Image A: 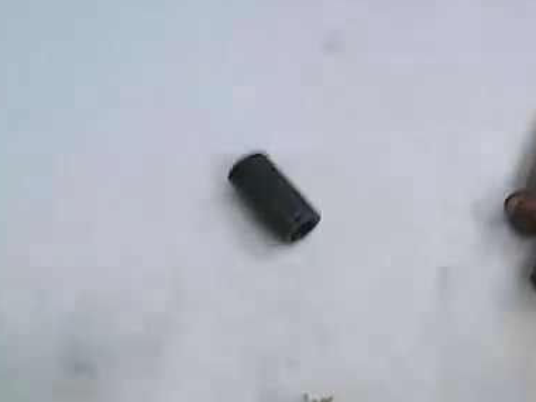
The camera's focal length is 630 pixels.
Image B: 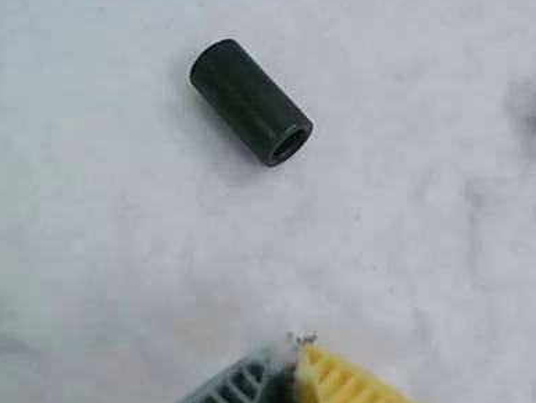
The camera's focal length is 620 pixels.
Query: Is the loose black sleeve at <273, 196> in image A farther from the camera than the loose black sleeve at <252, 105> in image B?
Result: yep
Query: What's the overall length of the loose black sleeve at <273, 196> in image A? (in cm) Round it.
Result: 4 centimetres
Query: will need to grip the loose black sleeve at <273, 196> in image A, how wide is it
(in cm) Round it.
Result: 2 centimetres
